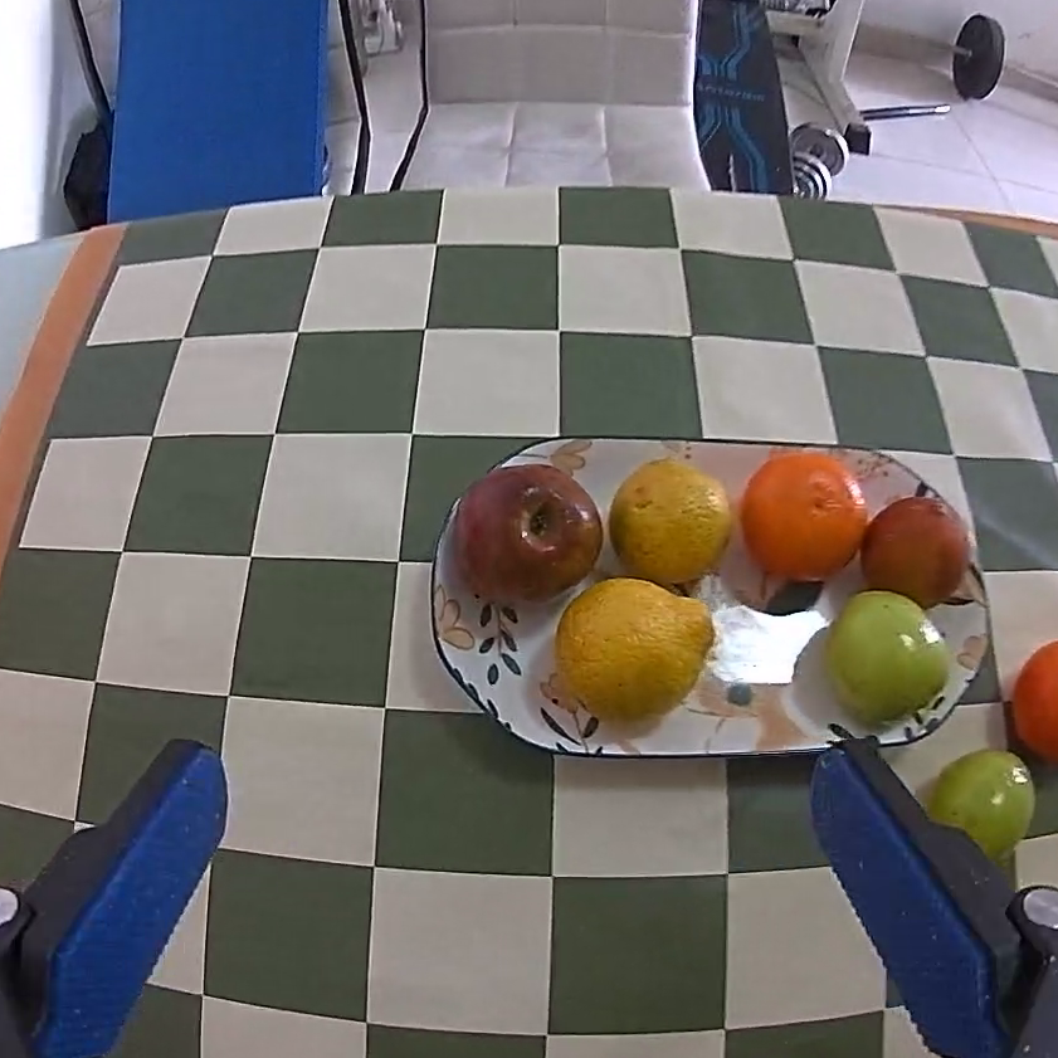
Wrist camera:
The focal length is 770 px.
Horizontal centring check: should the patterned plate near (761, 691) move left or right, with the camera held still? Left
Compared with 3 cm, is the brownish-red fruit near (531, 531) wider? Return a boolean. True
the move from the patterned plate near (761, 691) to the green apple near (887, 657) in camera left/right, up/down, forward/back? Right 4 cm; up 2 cm; back 4 cm
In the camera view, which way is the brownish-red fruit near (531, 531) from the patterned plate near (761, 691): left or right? Left
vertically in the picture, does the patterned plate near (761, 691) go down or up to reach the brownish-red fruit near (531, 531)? Up
